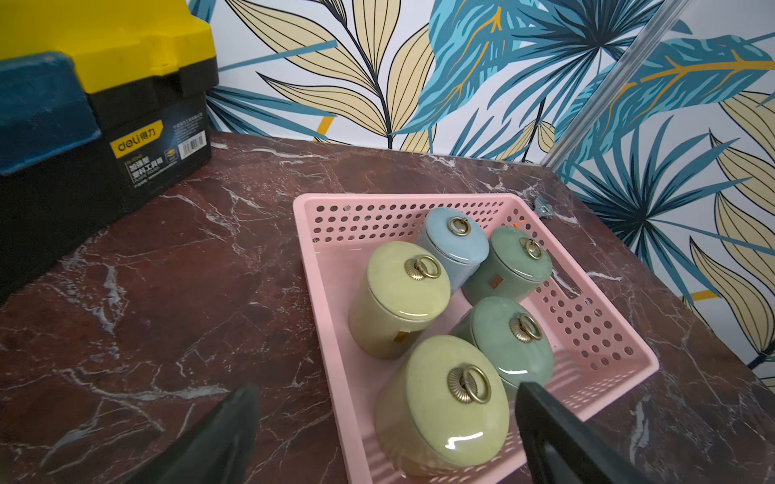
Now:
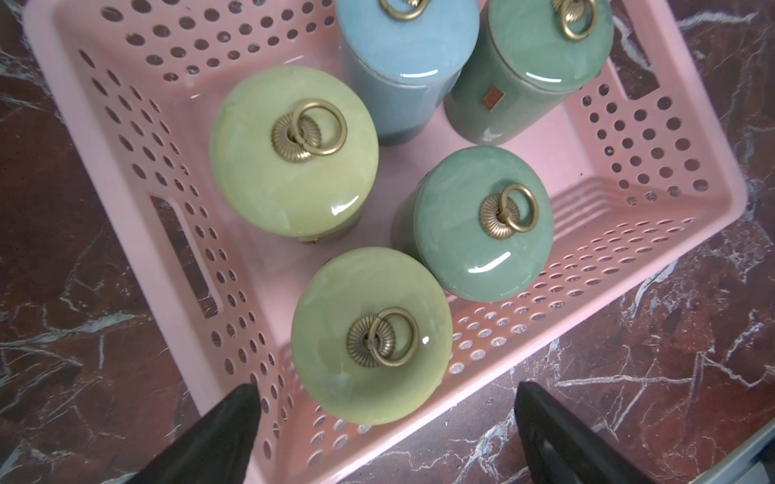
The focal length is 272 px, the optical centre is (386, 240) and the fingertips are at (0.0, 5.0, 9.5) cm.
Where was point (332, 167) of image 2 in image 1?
[434, 284]
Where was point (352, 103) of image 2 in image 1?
[440, 261]
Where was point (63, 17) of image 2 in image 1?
[307, 204]
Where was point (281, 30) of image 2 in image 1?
[388, 231]
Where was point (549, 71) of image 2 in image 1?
[526, 271]
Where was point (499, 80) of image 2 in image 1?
[500, 271]
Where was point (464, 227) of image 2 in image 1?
[502, 332]
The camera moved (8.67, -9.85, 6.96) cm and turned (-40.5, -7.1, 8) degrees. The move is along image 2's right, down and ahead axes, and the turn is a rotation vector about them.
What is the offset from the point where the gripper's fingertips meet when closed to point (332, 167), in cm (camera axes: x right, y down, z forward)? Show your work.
Match in image 1: (434, 284)
Lens distortion: small
With the camera's turn undone = (434, 284) rotated by (40.5, 7.1, -8) degrees = (474, 60)
Shift in x = 474 - 332 = 142 px
Pixels from centre = 474 - 386 = 88 px
Depth = (focal length * move right - pixels from centre * move ahead) / shift = (272 * 8.67 - 88 * 6.96) / 142 = (2358.24 - 612.48) / 142 = 1745.76 / 142 = 12.3 cm
Right of the camera: about -2.4 cm
Down from the camera: about -3.1 cm
Offset = (right, down, depth) - fingertips = (-2.4, -3.1, 12.3) - (0.0, 5.0, 9.5) = (-2.4, -8.1, 2.8) cm
Would closing now pinch that exact spot? no
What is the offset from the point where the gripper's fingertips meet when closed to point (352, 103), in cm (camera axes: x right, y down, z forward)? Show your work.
Match in image 1: (440, 261)
Lens distortion: small
With the camera's turn undone = (440, 261) rotated by (40.5, 7.1, -8) degrees = (483, 24)
Shift in x = 483 - 352 = 131 px
Pixels from centre = 483 - 386 = 97 px
Depth = (focal length * move right - pixels from centre * move ahead) / shift = (272 * 8.67 - 97 * 6.96) / 131 = (2358.24 - 675.12) / 131 = 1683.12 / 131 = 12.8 cm
Right of the camera: about -1.6 cm
Down from the camera: about -6.1 cm
Offset = (right, down, depth) - fingertips = (-1.6, -6.1, 12.8) - (0.0, 5.0, 9.5) = (-1.6, -11.1, 3.3) cm
Would closing now pinch that exact spot? no
